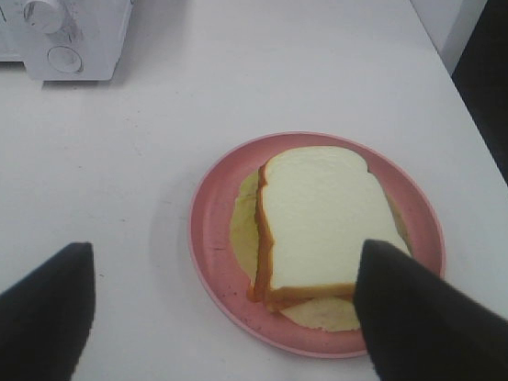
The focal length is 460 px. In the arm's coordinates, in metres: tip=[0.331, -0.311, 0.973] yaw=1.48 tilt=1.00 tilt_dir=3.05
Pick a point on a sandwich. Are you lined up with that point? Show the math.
Sandwich: pixel (318, 224)
Going straight down, the gripper lands: below the picture
Offset right in the picture ≈ 0.077 m
Offset up in the picture ≈ 0.122 m
Picture right, in the arm's axes = (cos(yaw), sin(yaw)) = (cos(1.48), sin(1.48)) = (0.091, 0.996)
Picture up, in the arm's axes = (-sin(yaw), cos(yaw)) = (-0.996, 0.091)
Move = offset right × picture right + offset up × picture up = 0.077 × (0.091, 0.996) + 0.122 × (-0.996, 0.091) = (-0.115, 0.088) m
Goal = tip + move = (0.331, -0.311) + (-0.115, 0.088) = (0.216, -0.223) m
Distance to move = √((-0.115)² + 0.088²) = 0.145 m
Lined up (within 0.02 m)? 0.145 ≥ 0.02, so no
